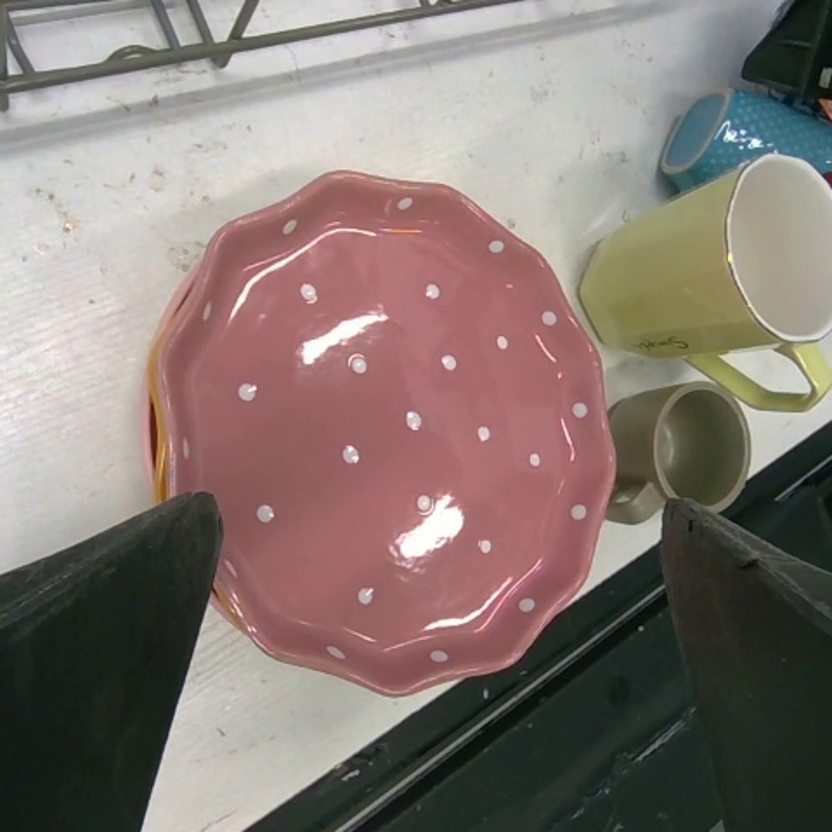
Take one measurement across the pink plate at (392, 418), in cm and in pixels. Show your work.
True span ≈ 19.2 cm
Edges: (264, 208), (505, 667)
Apparent span = sqrt((505 - 264)^2 + (667 - 208)^2) = 518 px
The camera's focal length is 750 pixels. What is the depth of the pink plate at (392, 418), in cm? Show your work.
Distance from the camera = focal length * true span / apparent span = 750 * 19.2 / 518 = 27.8 cm
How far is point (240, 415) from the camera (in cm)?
26.1
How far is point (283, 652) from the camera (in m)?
0.24
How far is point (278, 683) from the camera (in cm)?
31.8
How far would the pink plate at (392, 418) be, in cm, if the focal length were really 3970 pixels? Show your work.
Distance from the camera = focal length * true span / apparent span = 3970 * 19.2 / 518 = 147.2 cm
